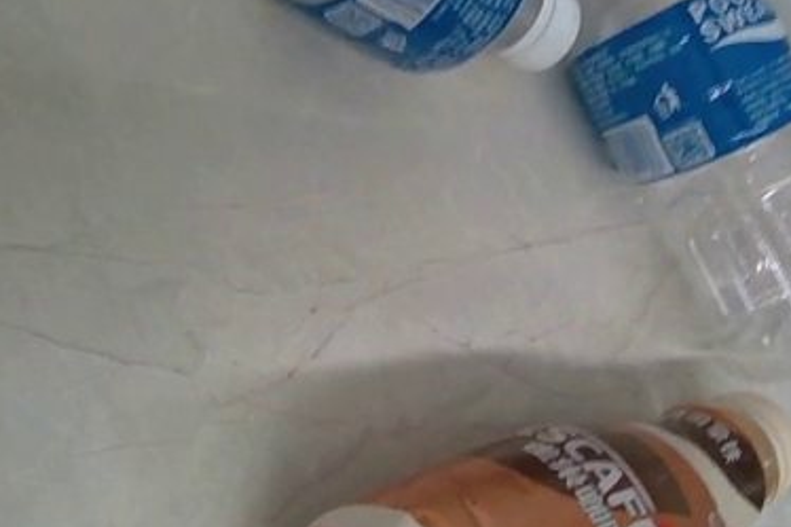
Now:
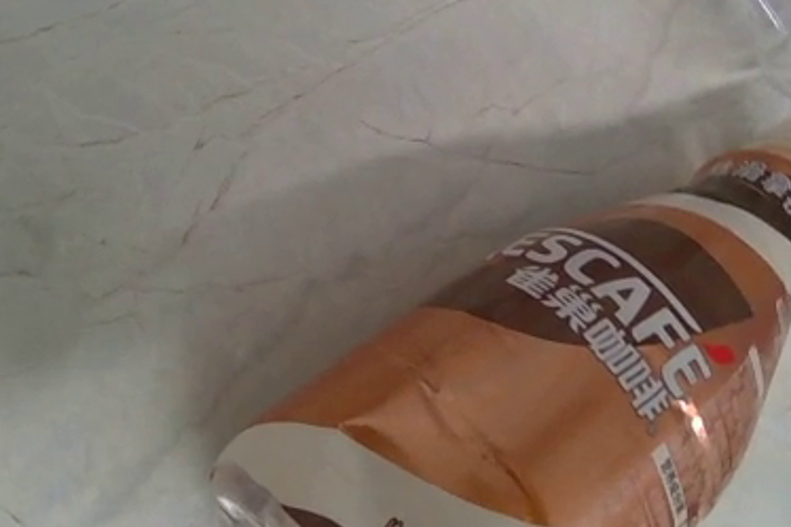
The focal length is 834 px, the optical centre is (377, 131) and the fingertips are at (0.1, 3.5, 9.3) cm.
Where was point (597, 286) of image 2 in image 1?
[586, 463]
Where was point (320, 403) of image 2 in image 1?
[394, 495]
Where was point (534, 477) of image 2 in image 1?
out of view
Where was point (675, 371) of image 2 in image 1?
out of view
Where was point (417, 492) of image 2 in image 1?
out of view
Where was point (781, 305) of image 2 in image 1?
[713, 519]
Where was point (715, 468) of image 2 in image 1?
out of view
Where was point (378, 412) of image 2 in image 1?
[435, 508]
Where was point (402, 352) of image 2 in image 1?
[451, 476]
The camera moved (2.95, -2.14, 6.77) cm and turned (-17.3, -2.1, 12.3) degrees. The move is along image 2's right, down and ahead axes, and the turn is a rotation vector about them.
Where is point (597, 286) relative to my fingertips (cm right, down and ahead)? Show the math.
In image 1: (586, 463)
Lens distortion: small
Corrected for the turn = (586, 463) rotated by (17.3, 2.1, -12.3) degrees = (642, 148)
Disparity in y = 148 - 286 = -138 px
Pixels from centre = 148 - 131 = 17 px
Depth = (focal length · move down - pixels from centre · move ahead) / disparity = (834 · (-2.14) - 17 · 6.77) / (-138) = (-1784.76 - 115.09) / (-138) = -1899.85 / (-138) = 13.8 cm
Right of the camera = (x - centre x) · depth / focal length = (597 - 377) · 13.8 / 834 = 3.6 cm
Down from the camera = (y - centre y) · depth / focal length = (286 - 131) · 13.8 / 834 = 2.6 cm
From the fingertips = (right, down, depth) - fingertips = (3.6, 2.6, 13.8) - (0.1, 3.5, 9.3) = (3.5, -0.9, 4.5) cm
Between the fingers? no
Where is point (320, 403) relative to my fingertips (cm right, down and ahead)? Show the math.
In image 1: (394, 495)
Lens distortion: small
Corrected for the turn = (394, 495) rotated by (17.3, 2.1, -12.3) degrees = (468, 211)
Disparity in y = 211 - 403 = -192 px
Pixels from centre = 211 - 131 = 80 px
Depth = (focal length · move down - pixels from centre · move ahead) / disparity = (834 · (-2.14) - 80 · 6.77) / (-192) = (-1784.76 - 541.6) / (-192) = -2326.36 / (-192) = 12.1 cm
Right of the camera = (x - centre x) · depth / focal length = (320 - 377) · 12.1 / 834 = -0.8 cm
Down from the camera = (y - centre y) · depth / focal length = (403 - 131) · 12.1 / 834 = 3.9 cm
From the fingertips = (right, down, depth) - fingertips = (-0.8, 3.9, 12.1) - (0.1, 3.5, 9.3) = (-0.9, 0.4, 2.8) cm
Between the fingers? no
